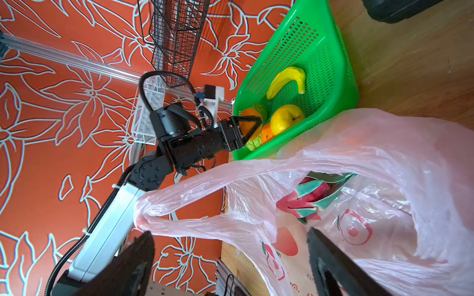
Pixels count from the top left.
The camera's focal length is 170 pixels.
How far does the hand need to go straight ahead to be even with the yellow round fruit at (288, 115)? Measure in meters. No need to be exact.
Answer:
0.28m
L/R offset to the plastic bag at (413, 153) from the tips? Measure in meters. No need to be exact.
Answer:
0.15m to the right
How far ahead of the fingertips, in the direction they point, is the plastic bag at (413, 153)? Measure in meters. No need to be exact.
Answer:
0.06m
How much up or down, in end-effector terms, separates the jaws' aim from the plastic bag at (413, 153)? Measure in meters. No need to be exact.
Answer:
0.02m up
What's the sideways correction so the jaws line up with the yellow round fruit at (288, 115)? Measure in meters. No need to be exact.
Answer:
0.13m to the right
